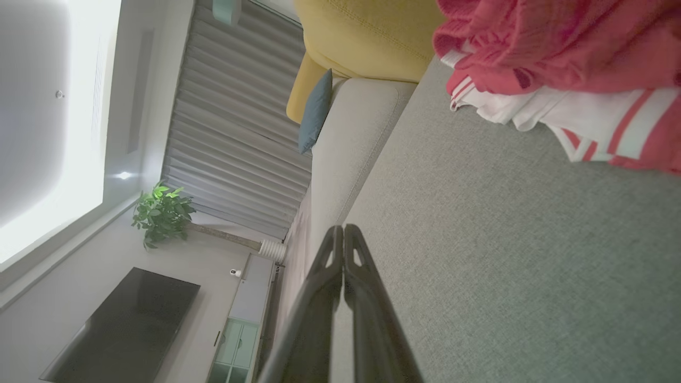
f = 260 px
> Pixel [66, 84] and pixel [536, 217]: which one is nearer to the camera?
pixel [536, 217]
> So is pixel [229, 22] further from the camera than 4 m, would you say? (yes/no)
no
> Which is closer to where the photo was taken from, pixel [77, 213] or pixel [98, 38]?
pixel [98, 38]
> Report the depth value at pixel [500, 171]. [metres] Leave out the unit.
0.18
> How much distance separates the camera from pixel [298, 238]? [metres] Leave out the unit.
3.22
